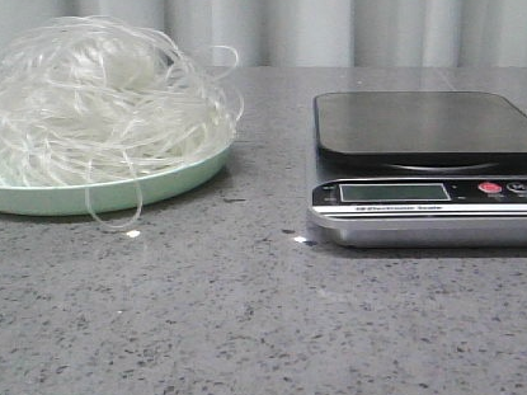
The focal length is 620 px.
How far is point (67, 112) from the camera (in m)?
0.347
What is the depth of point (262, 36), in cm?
80.7
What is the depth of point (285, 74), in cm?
84.4
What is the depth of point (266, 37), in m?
0.817
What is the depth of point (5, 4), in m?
0.738
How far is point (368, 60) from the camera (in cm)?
83.4
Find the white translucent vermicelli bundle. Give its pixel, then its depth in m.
(104, 106), 0.353 m
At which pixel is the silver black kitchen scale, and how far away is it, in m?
(408, 169), 0.347 m
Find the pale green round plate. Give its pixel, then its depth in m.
(61, 175), 0.344 m
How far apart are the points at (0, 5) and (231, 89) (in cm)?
28.6
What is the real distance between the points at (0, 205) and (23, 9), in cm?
51.5
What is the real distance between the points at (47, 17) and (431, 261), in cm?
65.9
